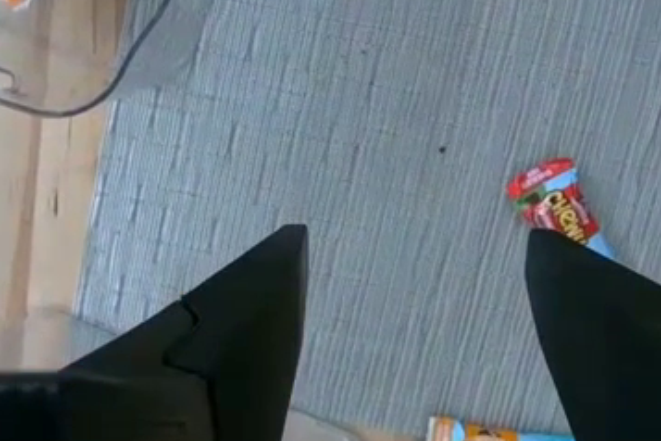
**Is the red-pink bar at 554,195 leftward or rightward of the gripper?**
Right

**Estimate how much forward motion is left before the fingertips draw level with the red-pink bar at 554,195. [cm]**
About 20.6 cm

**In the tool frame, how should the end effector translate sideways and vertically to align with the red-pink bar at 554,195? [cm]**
8.9 cm to the right / 7.7 cm down

